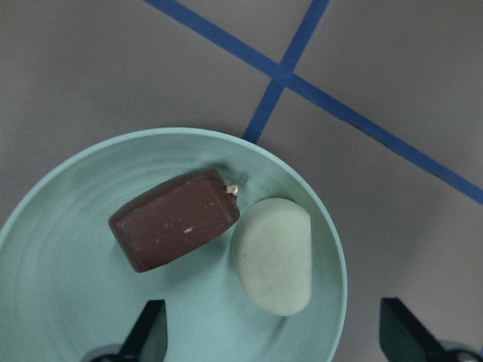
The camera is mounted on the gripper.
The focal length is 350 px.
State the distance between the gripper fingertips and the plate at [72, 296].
12.0 centimeters.
